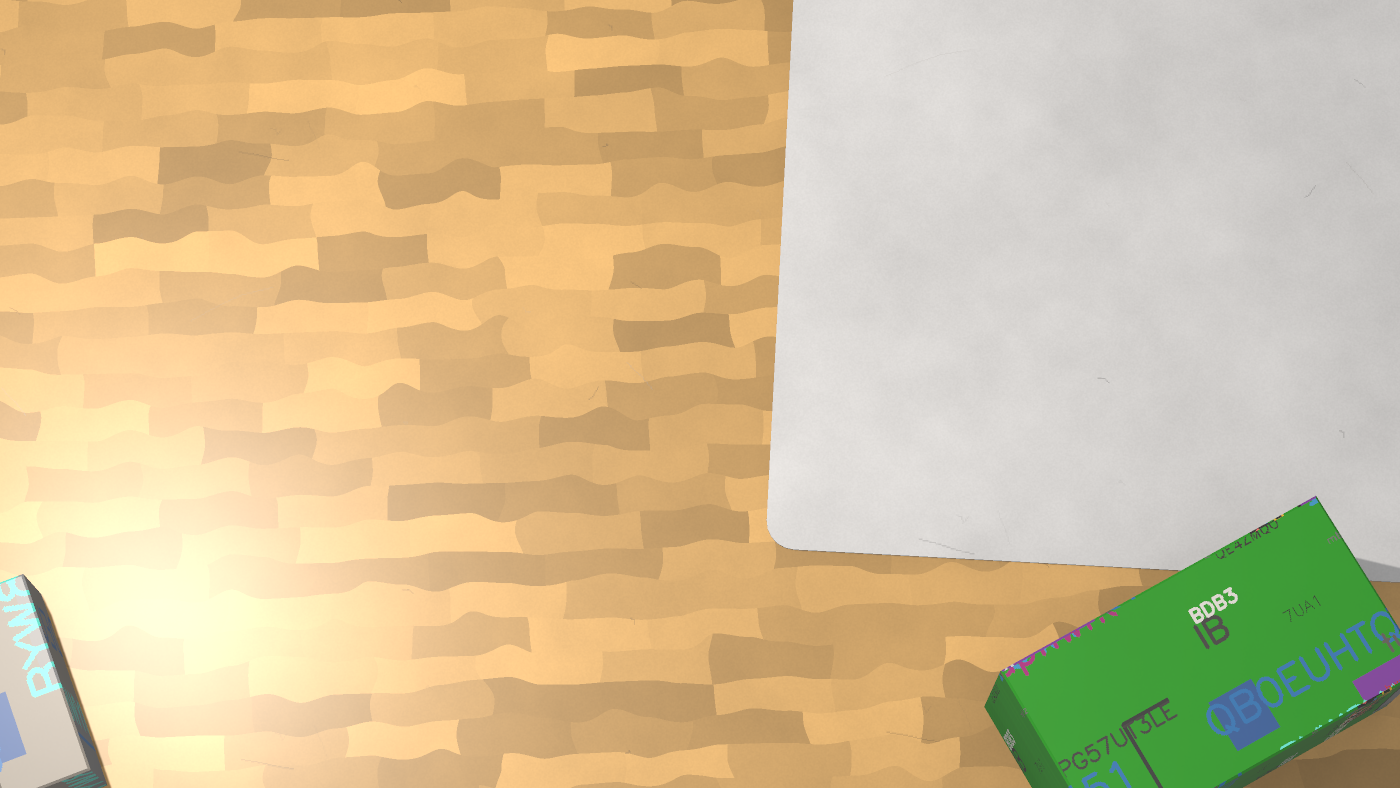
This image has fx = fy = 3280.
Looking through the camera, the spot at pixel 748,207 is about 121.8 cm away.
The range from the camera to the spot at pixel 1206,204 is 121.8 cm.
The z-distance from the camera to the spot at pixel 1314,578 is 111.0 cm.
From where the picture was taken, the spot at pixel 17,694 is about 113.3 cm away.
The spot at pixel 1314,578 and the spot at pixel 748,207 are 25.5 cm apart.
